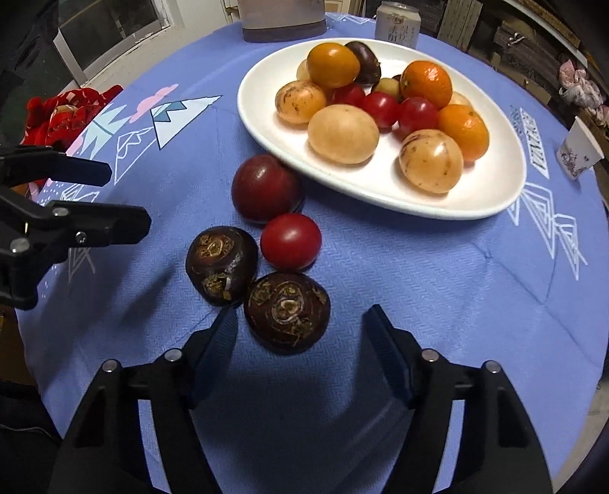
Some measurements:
Q1. Versus the small red cherry tomato at (290,239), is the white plate at (489,186) further right or further left in the image?
A1. right

Q2. Is the small red cherry tomato at (290,239) less than 2 cm in width? Write 1 for yes and 0 for no.
A2. 0

